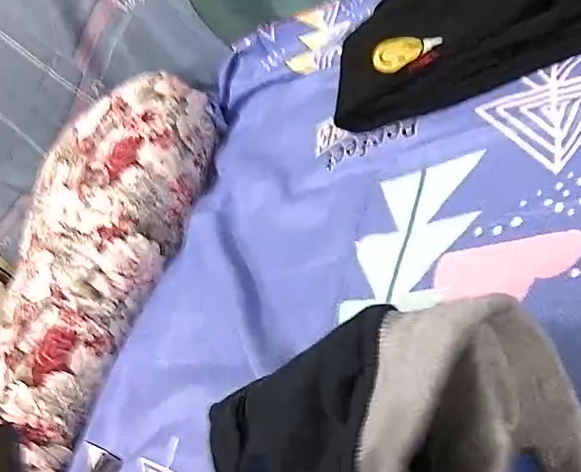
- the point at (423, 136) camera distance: 0.352 m
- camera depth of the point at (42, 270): 0.656 m
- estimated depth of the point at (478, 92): 0.326 m
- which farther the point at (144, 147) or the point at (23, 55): the point at (23, 55)
